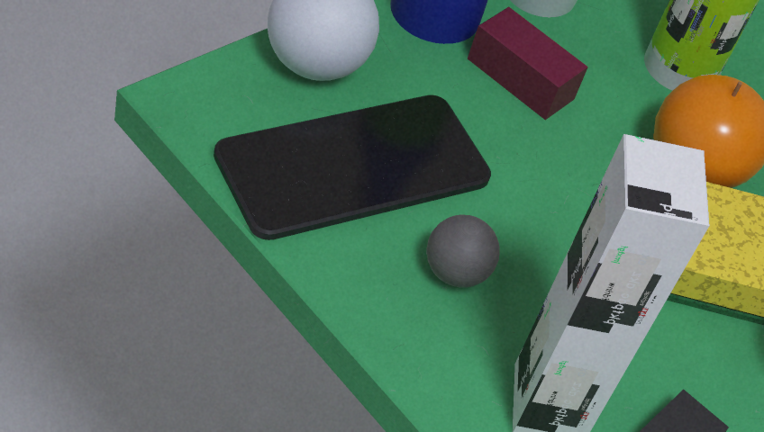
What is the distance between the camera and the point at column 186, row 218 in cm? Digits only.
176.9
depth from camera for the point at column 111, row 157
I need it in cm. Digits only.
180.7
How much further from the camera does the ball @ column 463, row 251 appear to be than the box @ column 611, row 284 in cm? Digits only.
12.5
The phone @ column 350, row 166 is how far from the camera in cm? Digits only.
83.7
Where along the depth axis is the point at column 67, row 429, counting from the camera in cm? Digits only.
155.3
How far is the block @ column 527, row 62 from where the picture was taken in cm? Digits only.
89.1
